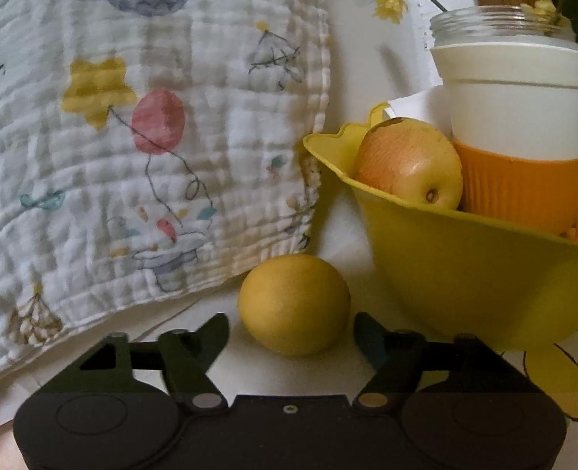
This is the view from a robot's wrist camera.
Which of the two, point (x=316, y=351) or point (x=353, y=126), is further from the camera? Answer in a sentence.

That's point (x=353, y=126).

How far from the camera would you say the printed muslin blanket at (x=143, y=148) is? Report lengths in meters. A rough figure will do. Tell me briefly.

Maybe 0.10 metres.

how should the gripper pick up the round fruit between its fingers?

gently, around its sides, so it doesn't bruise

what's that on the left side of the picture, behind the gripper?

a white quilted cloth with printed pictures

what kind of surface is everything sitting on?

a plain whitish surface

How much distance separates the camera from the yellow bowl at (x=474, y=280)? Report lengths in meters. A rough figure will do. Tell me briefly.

Approximately 0.08 metres.

